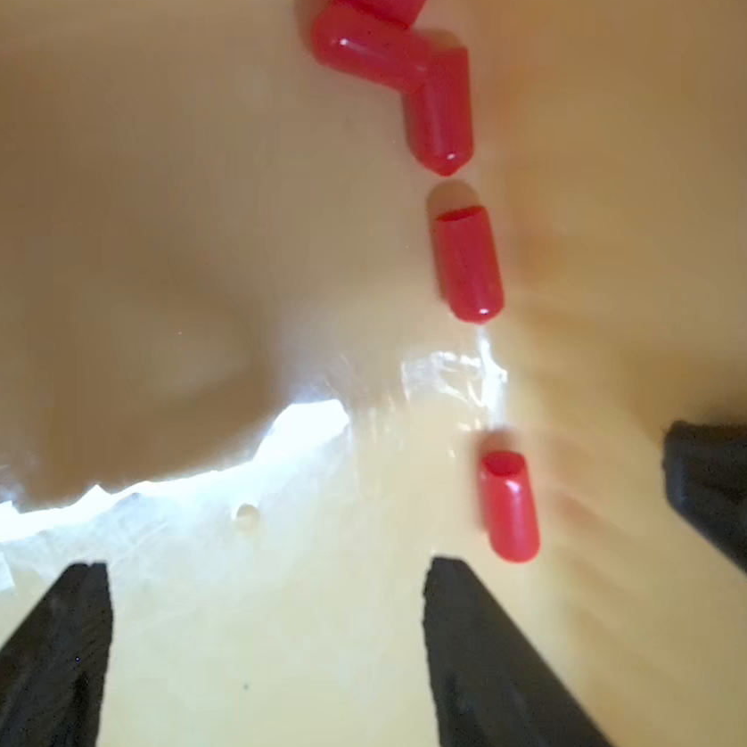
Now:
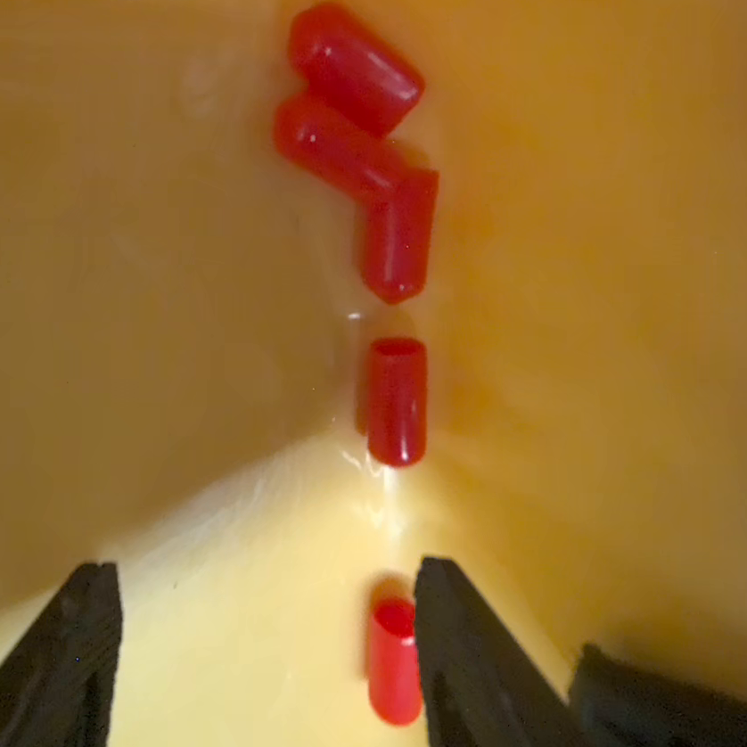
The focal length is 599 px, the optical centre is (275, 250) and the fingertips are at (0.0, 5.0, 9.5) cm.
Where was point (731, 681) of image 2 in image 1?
out of view
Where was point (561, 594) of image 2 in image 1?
[646, 395]
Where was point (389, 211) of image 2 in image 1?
[428, 92]
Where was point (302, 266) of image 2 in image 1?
[360, 166]
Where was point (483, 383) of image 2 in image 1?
[545, 229]
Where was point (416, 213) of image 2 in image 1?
[453, 88]
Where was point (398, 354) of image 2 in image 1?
[459, 219]
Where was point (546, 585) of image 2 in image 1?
[634, 389]
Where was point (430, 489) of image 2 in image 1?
[520, 338]
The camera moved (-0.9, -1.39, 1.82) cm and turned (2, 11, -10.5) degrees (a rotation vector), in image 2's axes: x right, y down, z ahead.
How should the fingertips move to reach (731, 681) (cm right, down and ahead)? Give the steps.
Match in image 1: out of view, so can't triangulate
Depth ≈ 7.8 cm
Right of the camera ≈ 6.0 cm
Down from the camera ≈ 5.3 cm
Offset = (right, down, depth) − fingertips = (6.0, 5.3, 7.8) − (0.0, 5.0, 9.5) = (6.0, 0.3, -1.7) cm
Between the fingers? no
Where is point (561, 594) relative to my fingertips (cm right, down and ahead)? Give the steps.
Match in image 1: (646, 395)
Lens distortion: small, but non-square pixels can throw off triangulation
Depth ≈ 9.9 cm
Right of the camera ≈ 4.7 cm
Down from the camera ≈ 5.3 cm
Offset = (right, down, depth) − fingertips = (4.7, 5.3, 9.9) − (0.0, 5.0, 9.5) = (4.7, 0.3, 0.4) cm
Between the fingers? maybe
